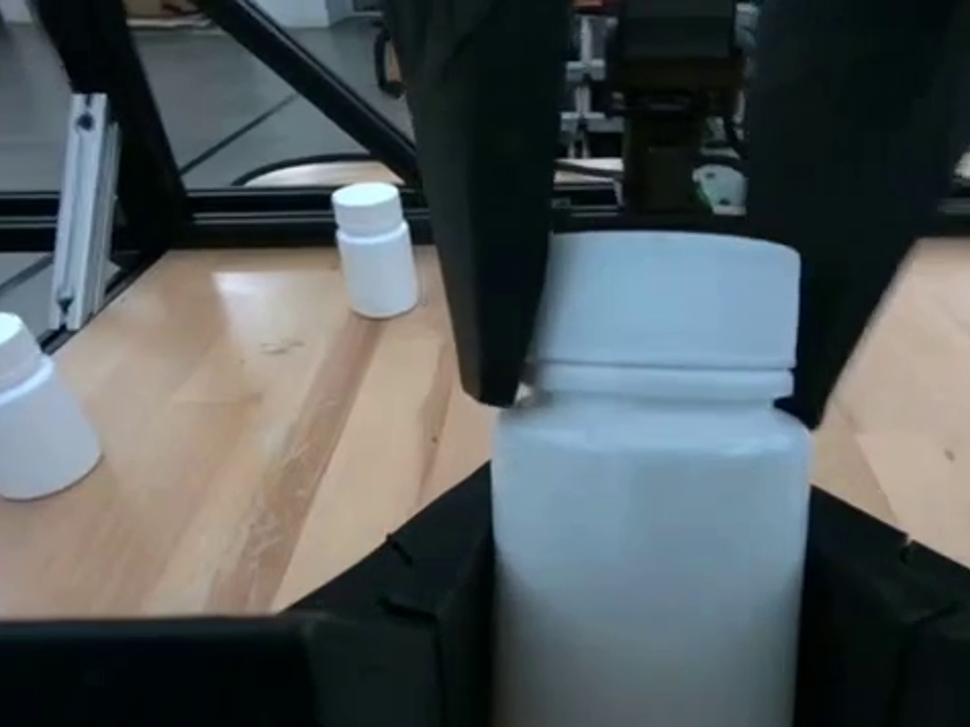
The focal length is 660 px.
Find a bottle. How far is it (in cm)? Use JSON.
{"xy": [650, 466], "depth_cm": 6.8}
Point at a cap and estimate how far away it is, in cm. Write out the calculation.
Position in the image: (364, 203)
Edges: (336, 215), (398, 203)
Span in pixels = √((398 - 336)² + (215 - 203)²) = 63 px
True span ≈ 3.4 cm
Depth = focal length · true span / span in pixels = 660 · 3.4 / 63 = 35.6 cm
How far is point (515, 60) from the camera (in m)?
0.066
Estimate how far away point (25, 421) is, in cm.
26.0
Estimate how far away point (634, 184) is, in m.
0.459
